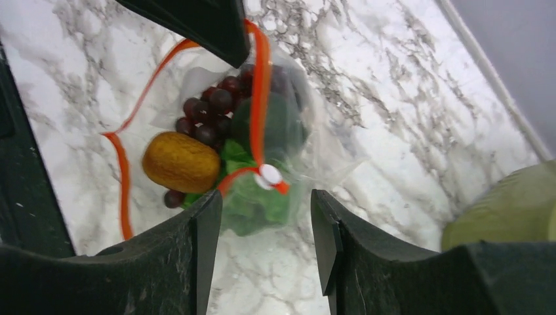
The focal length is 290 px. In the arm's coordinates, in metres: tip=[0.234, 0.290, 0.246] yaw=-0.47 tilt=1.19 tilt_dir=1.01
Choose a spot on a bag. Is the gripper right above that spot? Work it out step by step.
Bag: pixel (228, 129)
Spot straight below the gripper: (236, 226)
Offset right in the picture ≈ -0.019 m
Offset up in the picture ≈ 0.078 m
Picture right, in the arm's axes = (cos(yaw), sin(yaw)) = (cos(-0.47), sin(-0.47)) = (0.892, -0.453)
Picture up, in the arm's axes = (-sin(yaw), cos(yaw)) = (0.453, 0.892)
Move = offset right * picture right + offset up * picture up = -0.019 * (0.892, -0.453) + 0.078 * (0.453, 0.892) = (0.018, 0.078) m
Target = tip + move = (0.234, 0.290) + (0.018, 0.078) = (0.252, 0.368) m
Length of the move = sqrt(0.018^2 + 0.078^2) = 0.080 m
Lined up (within 0.02 m)? 0.080 >= 0.02, so no
